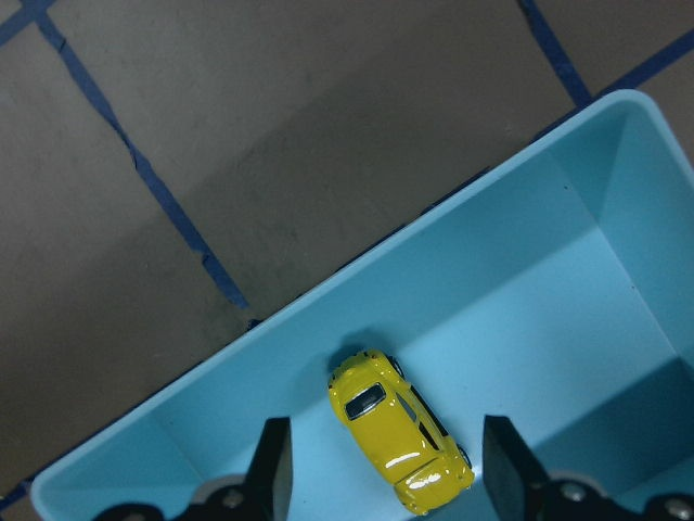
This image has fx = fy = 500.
Question: How far is the car @ (388,418) displaced sideways from the gripper fingers? In cm, please.
Answer: 1 centimetre right

Question: Let me know the depth of the car @ (388,418). In cm, please.
Answer: 29 centimetres

